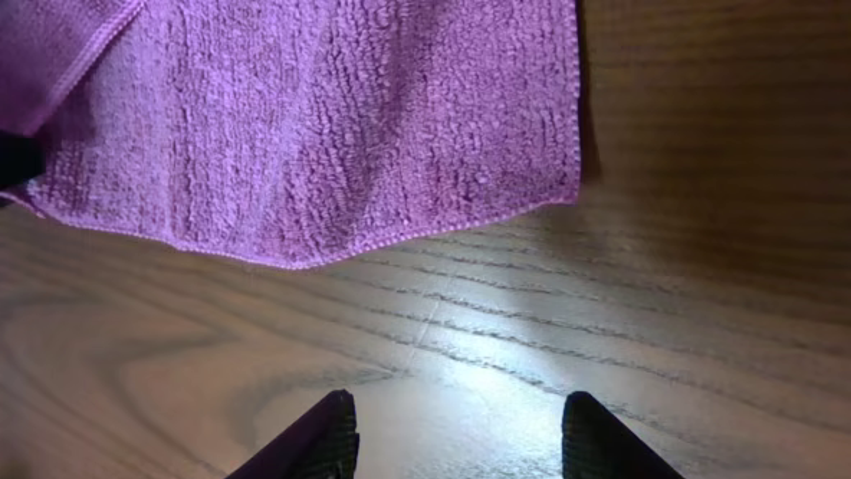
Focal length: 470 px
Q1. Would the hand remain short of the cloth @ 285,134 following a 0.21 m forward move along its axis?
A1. no

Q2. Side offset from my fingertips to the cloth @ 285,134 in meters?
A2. left by 0.059 m

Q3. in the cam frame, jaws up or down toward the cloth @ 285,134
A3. up

